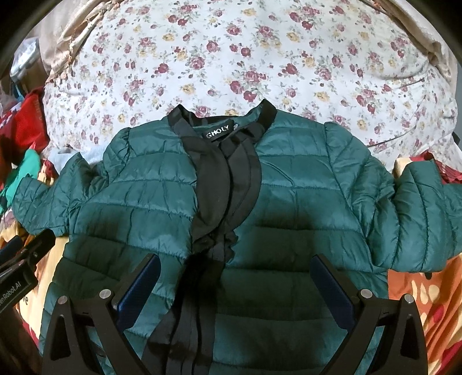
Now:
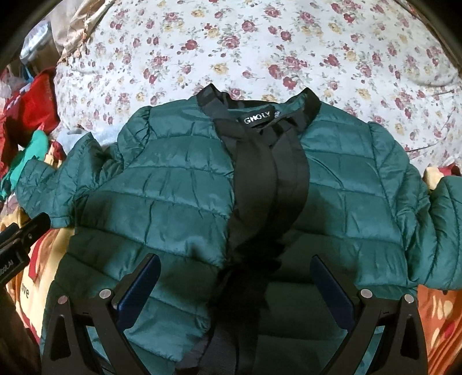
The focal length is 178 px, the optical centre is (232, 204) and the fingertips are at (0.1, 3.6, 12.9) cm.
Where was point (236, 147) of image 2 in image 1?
[200, 160]
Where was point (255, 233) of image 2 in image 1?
[212, 228]
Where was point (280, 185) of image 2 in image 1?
[234, 188]
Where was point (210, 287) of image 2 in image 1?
[177, 274]
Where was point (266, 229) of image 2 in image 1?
[222, 225]
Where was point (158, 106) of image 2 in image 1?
[136, 127]
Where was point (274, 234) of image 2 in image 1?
[229, 228]
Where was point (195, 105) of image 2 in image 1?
[166, 125]
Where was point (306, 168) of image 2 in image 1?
[259, 172]
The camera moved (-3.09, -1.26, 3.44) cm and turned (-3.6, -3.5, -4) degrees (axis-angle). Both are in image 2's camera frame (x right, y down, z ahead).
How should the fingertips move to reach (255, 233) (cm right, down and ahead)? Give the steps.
Match in image 1: (212, 228)
Lens distortion: small
With the camera's turn undone = (212, 228) rotated by (3.6, 3.5, 4) degrees = (222, 216)
Shift in x = 222 - 255 = -33 px
Pixels from centre = 222 - 232 = -10 px
Depth = (focal length × move right - pixels from centre × move ahead) / shift = (178 × (-3.09) - (-10) × 3.44) / (-33) = (-550.02 - (-34.4)) / (-33) = -515.62 / (-33) = 15.6 cm
Right of the camera = (x - centre x) × depth / focal length = (255 - 232) × 15.6 / 178 = 2.0 cm
Down from the camera = (y - centre y) × depth / focal length = (233 - 204) × 15.6 / 178 = 2.5 cm
Offset = (right, down, depth) - fingertips = (2.0, 2.5, 15.6) - (0.1, 3.6, 12.9) = (1.9, -1.1, 2.7) cm
If I closed now, would that point be between the fingertips? no
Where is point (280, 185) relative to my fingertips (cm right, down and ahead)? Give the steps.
Match in image 1: (234, 188)
Lens distortion: small
With the camera's turn undone = (234, 188) rotated by (3.6, 3.5, 4) degrees = (246, 177)
Shift in x = 246 - 280 = -34 px
Pixels from centre = 246 - 232 = 14 px
Depth = (focal length × move right - pixels from centre × move ahead) / shift = (178 × (-3.09) - 14 × 3.44) / (-34) = (-550.02 - 48.16) / (-34) = -598.18 / (-34) = 17.6 cm
Right of the camera ≈ 4.9 cm
Down from the camera ≈ -1.9 cm
Offset = (right, down, depth) - fingertips = (4.9, -1.9, 17.6) - (0.1, 3.6, 12.9) = (4.8, -5.5, 4.7) cm
If I closed now, would that point be between the fingertips? no
